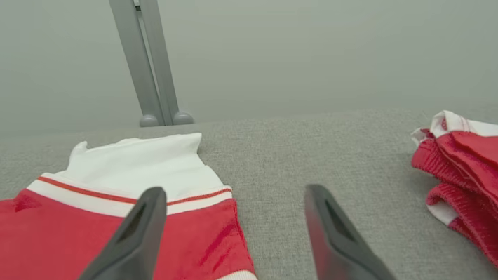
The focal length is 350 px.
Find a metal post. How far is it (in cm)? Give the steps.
Location: (132, 25)
Endpoints: (116, 26), (159, 14)
Size in pixels = sqrt((159 - 116)^2 + (26 - 14)^2) = 45 px
Physical size ≈ 7.8 cm
Depth = focal length * physical size / size in pixels = 350 * 7.8 / 45 = 60.7 cm
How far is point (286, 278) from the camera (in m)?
0.199
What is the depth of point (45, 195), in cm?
25.1
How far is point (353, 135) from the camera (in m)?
0.324
